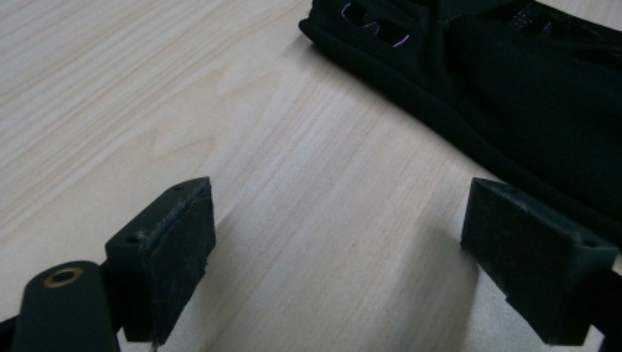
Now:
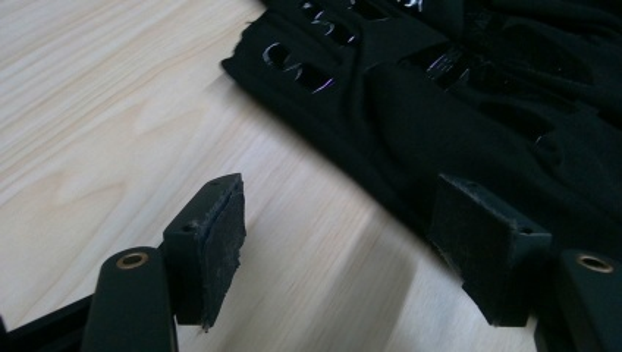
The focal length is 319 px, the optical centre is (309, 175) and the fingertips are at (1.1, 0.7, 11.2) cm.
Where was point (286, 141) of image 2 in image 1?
[365, 97]
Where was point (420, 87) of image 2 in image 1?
[505, 36]
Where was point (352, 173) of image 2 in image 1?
[435, 127]
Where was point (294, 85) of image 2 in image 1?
[373, 40]
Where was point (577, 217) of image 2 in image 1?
out of view
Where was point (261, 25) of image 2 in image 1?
out of view
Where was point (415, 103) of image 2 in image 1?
[501, 52]
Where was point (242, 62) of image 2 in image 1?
[319, 21]
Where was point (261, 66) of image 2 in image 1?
[339, 24]
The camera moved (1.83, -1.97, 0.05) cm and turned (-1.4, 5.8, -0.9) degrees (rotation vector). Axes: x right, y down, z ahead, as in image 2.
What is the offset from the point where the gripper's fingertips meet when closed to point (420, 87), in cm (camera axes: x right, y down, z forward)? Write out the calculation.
In image 1: (505, 36)
Lens distortion: small
Without the rotation = (505, 36) rotated by (1.4, -5.8, 0.9) degrees = (467, 37)
Shift in y = 37 - 87 = -50 px
Pixels from centre = 37 - 175 = -138 px
Depth = (focal length * move down - pixels from centre * move ahead) / shift = (319 * (-1.97) - (-138) * 0.05) / (-50) = (-628.43 - (-6.9)) / (-50) = -621.53 / (-50) = 12.4 cm
Right of the camera = (x - centre x) * depth / focal length = (420 - 309) * 12.4 / 319 = 4.3 cm
Down from the camera = (y - centre y) * depth / focal length = (87 - 175) * 12.4 / 319 = -3.4 cm
Offset = (right, down, depth) - fingertips = (4.3, -3.4, 12.4) - (1.1, 0.7, 11.2) = (3.2, -4.1, 1.2) cm
Would closing now pinch that exact spot? no
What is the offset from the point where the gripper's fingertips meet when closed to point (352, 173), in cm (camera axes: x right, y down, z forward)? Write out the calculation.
In image 1: (435, 127)
Lens distortion: small
Without the rotation = (435, 127) rotated by (1.4, -5.8, 0.9) degrees = (400, 122)
Shift in y = 122 - 173 = -51 px
Pixels from centre = 122 - 175 = -53 px
Depth = (focal length * move down - pixels from centre * move ahead) / shift = (319 * (-1.97) - (-53) * 0.05) / (-51) = (-628.43 - (-2.65)) / (-51) = -625.78 / (-51) = 12.3 cm
Right of the camera = (x - centre x) * depth / focal length = (352 - 309) * 12.3 / 319 = 1.7 cm
Down from the camera = (y - centre y) * depth / focal length = (173 - 175) * 12.3 / 319 = -0.1 cm
Offset = (right, down, depth) - fingertips = (1.7, -0.1, 12.3) - (1.1, 0.7, 11.2) = (0.6, -0.8, 1.1) cm
Would closing now pinch that exact spot? maybe
